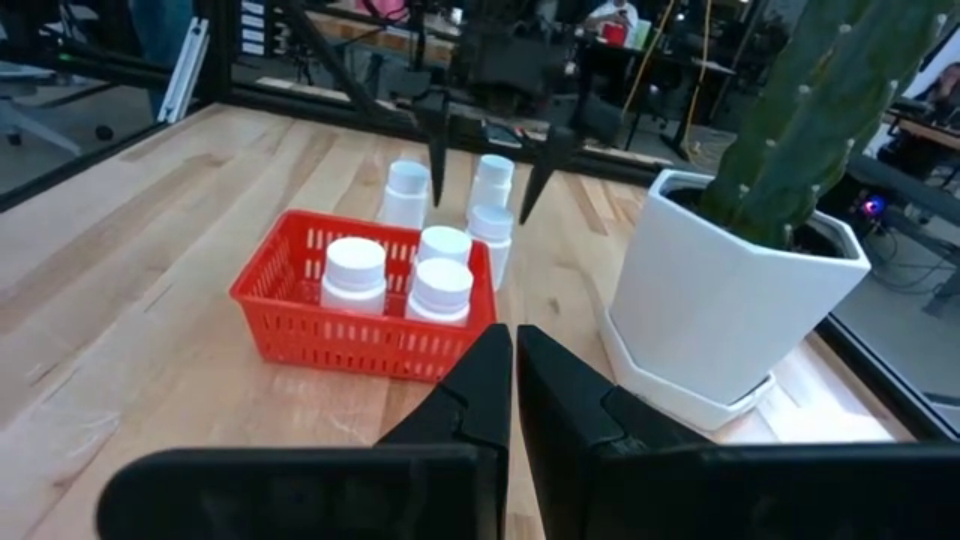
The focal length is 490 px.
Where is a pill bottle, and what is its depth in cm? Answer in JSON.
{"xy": [354, 270], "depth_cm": 28.8}
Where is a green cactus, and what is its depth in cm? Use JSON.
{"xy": [848, 62], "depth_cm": 24.8}
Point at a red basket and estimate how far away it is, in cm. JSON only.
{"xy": [311, 336], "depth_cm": 29.5}
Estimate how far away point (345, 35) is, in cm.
157.8
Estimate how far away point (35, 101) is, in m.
2.370
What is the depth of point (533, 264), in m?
0.484
